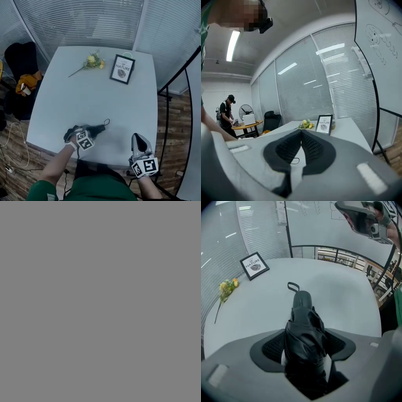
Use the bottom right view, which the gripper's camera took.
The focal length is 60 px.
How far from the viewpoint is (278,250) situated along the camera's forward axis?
0.696m

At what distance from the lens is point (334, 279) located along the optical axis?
0.735ft

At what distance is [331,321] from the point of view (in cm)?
13.1

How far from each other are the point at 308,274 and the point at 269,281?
0.624 ft

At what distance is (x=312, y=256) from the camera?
161.3cm

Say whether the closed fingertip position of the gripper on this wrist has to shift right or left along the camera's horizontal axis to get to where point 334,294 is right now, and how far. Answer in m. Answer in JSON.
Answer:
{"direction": "right", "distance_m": 0.095}

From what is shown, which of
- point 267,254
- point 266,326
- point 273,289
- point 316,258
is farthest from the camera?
point 316,258

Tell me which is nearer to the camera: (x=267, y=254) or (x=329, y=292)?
(x=329, y=292)

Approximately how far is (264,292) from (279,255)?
2.944ft

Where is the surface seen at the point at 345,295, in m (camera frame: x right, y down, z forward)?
(0.147, -0.020, 0.171)

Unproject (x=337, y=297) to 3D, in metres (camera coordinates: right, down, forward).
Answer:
(0.114, -0.013, 0.170)

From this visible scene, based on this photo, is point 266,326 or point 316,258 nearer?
point 266,326

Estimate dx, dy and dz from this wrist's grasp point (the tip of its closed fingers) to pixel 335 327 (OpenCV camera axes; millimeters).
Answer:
(66, 10, 11)

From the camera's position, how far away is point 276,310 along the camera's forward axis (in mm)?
162

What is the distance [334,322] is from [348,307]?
7.0cm

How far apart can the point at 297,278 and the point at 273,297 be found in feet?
0.425

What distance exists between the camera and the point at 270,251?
24.10 inches

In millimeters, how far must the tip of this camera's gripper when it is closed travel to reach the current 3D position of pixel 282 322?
68

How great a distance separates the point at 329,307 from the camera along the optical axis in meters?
0.154

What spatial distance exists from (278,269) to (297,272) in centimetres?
14.7

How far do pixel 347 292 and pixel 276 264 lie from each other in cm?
50.8

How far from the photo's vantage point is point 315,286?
0.674ft

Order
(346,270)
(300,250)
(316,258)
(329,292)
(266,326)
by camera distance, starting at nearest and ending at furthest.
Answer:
(266,326)
(329,292)
(346,270)
(300,250)
(316,258)

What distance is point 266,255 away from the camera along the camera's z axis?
597 millimetres

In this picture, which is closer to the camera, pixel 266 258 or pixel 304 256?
pixel 266 258

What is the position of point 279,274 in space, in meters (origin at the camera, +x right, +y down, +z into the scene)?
(-0.120, -0.147, 0.294)
